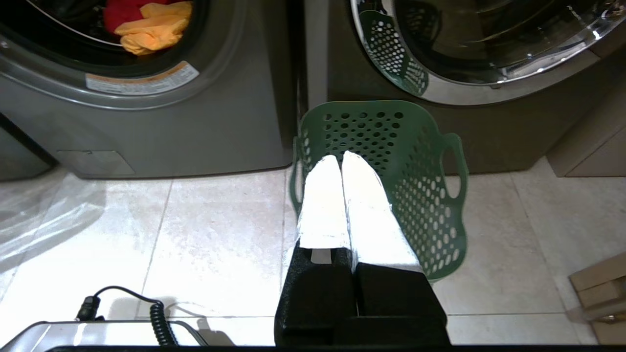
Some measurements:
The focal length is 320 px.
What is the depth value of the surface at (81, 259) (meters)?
0.805 meters.
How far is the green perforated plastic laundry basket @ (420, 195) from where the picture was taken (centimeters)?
69.8 centimeters.
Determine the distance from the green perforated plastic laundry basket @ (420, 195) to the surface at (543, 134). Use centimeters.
38.1 centimeters.
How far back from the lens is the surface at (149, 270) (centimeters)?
78.8 centimeters.
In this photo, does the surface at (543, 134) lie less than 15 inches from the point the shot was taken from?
No.
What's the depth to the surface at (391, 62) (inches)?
23.3 inches.
